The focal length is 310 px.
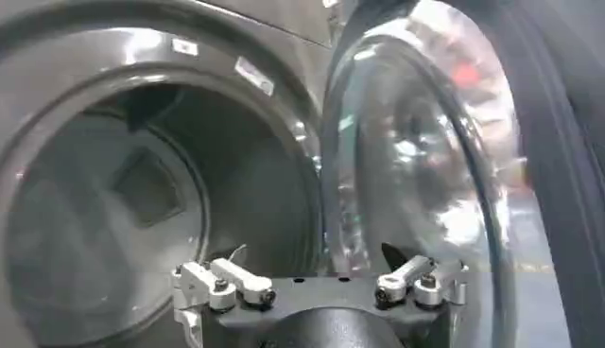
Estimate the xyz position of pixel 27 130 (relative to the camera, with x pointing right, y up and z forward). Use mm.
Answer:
(-252, 40, 286)

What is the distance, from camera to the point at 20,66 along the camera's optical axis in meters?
0.283

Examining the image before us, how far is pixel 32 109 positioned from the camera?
28.9 centimetres

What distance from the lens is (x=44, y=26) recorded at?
0.984ft

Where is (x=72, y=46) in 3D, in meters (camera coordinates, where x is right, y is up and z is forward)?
(-0.236, 0.132, 0.319)

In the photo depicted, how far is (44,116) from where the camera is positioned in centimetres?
29.7

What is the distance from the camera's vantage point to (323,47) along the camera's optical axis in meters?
0.627

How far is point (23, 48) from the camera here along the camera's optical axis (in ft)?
0.940

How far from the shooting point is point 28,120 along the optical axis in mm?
287

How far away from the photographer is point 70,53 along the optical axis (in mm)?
317

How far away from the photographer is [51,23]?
30.3cm
